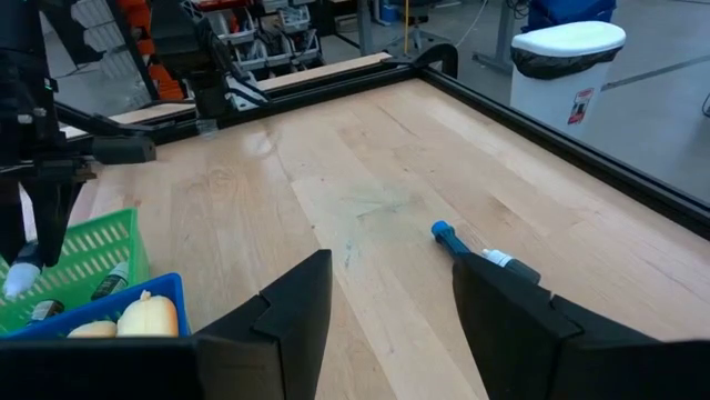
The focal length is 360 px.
To keep clear of the bottle near (119, 276), should the operator jog the gripper to the left or right, as seen in the camera image?
right

If a curtain were drawn across the photo starting from the right edge, would the white cap near (23, 272) be hidden before the centre is?
no

